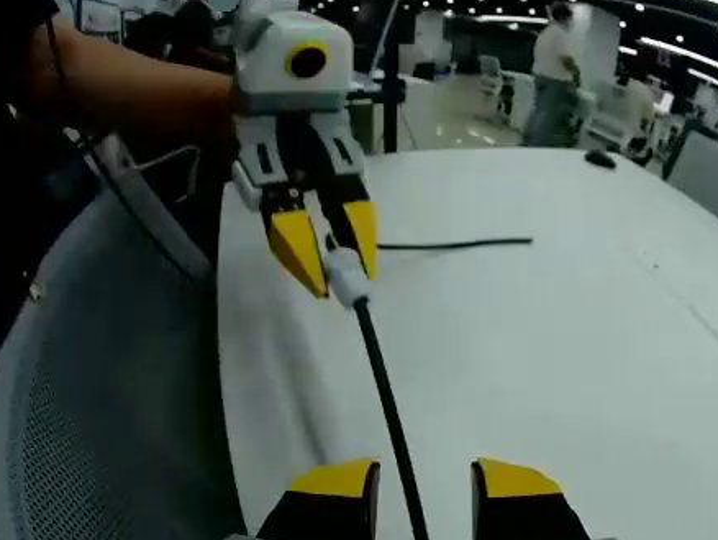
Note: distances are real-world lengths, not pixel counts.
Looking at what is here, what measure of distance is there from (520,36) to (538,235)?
19.751ft

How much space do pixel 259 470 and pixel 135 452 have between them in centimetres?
9.7

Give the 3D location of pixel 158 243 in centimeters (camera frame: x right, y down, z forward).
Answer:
(-22.2, -3.2, 33.6)

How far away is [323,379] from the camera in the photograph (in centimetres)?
28.7

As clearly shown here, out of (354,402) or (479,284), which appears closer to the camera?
(354,402)

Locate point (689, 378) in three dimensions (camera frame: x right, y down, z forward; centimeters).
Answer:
(35.9, 11.5, 23.7)

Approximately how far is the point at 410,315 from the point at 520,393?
0.439 feet

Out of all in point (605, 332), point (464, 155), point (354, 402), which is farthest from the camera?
point (464, 155)

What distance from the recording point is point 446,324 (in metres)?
0.334

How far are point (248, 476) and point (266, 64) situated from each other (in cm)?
27.9

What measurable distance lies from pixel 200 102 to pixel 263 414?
11.29 inches

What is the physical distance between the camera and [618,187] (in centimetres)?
67.5

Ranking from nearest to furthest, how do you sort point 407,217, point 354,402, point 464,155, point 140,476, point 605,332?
point 140,476 < point 354,402 < point 605,332 < point 407,217 < point 464,155

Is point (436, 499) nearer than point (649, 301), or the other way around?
point (436, 499)

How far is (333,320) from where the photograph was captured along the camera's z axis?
1.130 feet

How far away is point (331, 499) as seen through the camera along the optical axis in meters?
0.075

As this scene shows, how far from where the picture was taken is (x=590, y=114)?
271.6cm

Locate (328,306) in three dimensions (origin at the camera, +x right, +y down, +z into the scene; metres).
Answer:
(-0.032, 0.038, 0.363)

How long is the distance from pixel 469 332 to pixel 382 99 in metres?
0.633

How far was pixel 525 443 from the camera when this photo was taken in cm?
22.3

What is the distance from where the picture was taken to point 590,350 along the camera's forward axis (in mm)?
290

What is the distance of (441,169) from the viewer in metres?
0.683

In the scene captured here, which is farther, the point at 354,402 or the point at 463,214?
the point at 463,214
